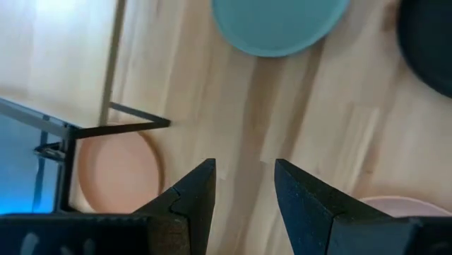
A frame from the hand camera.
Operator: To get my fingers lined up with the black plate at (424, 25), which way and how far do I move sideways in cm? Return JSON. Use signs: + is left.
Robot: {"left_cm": -21.8}
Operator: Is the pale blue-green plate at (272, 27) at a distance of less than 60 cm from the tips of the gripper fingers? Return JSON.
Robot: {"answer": true}
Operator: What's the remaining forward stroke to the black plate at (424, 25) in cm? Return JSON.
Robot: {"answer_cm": 19.3}
